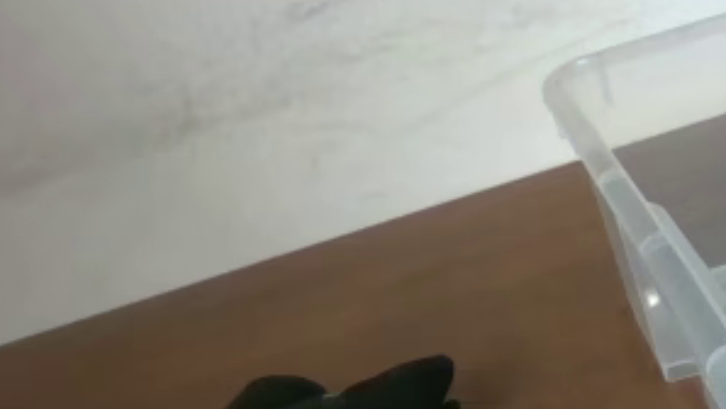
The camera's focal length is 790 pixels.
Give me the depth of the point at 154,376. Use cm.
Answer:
53.6
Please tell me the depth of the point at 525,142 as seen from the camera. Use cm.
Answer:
61.0
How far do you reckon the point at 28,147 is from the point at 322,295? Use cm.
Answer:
24.8
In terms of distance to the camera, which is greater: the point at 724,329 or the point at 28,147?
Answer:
point at 28,147
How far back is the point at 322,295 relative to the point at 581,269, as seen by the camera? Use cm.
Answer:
8.5
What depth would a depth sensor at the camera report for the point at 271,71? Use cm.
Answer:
59.5
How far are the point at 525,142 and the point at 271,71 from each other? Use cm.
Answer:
19.6
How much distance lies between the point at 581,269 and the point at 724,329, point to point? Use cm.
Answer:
31.1
